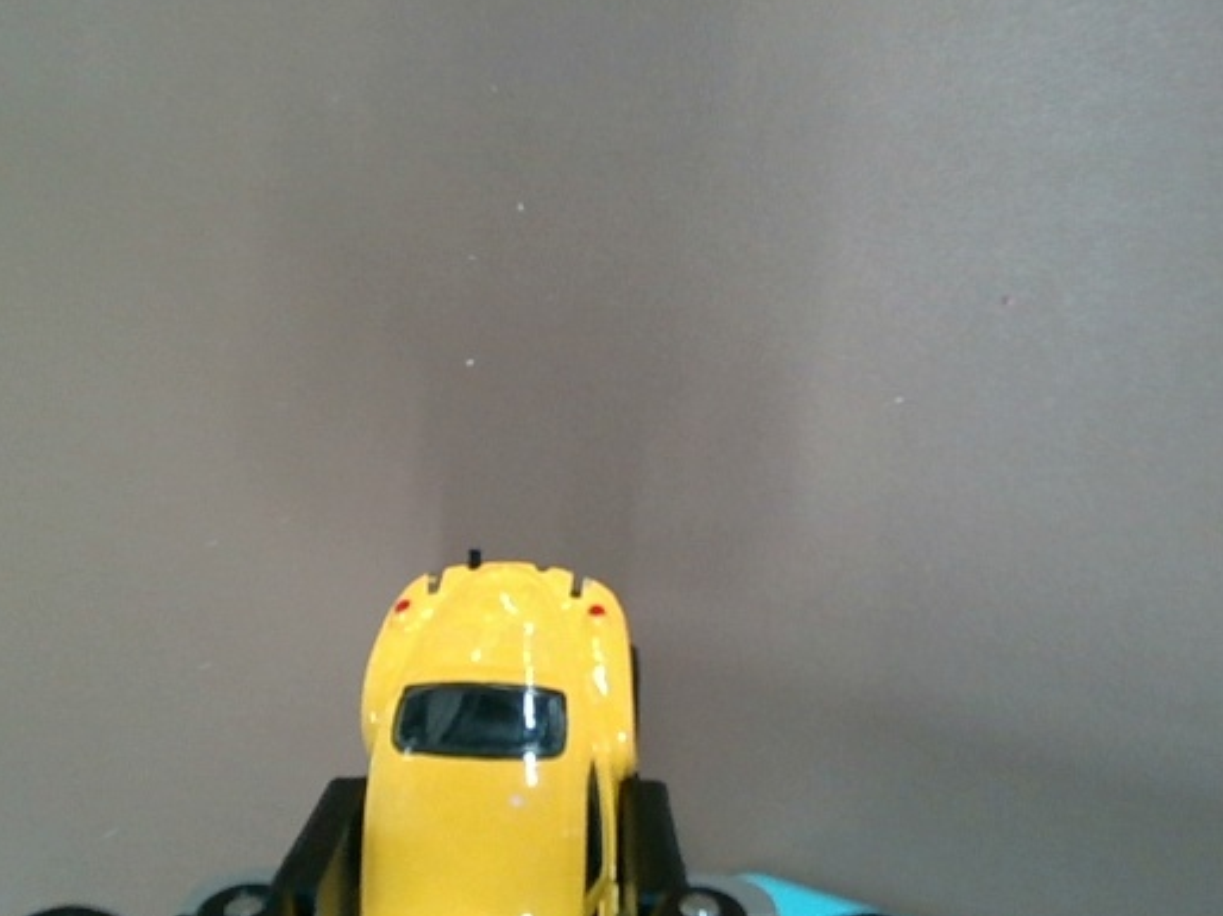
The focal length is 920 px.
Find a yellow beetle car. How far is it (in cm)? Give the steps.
Position in the image: (500, 691)
Endpoints: (367, 808), (617, 808)
Size in the image = 617 − 367 = 250 px
Physical size ≈ 3.7 cm
Depth = focal length × physical size ÷ size in the image = 920 × 3.7 ÷ 250 = 13.6 cm
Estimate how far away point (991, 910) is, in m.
0.22
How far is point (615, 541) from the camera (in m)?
0.24
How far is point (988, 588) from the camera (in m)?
0.22
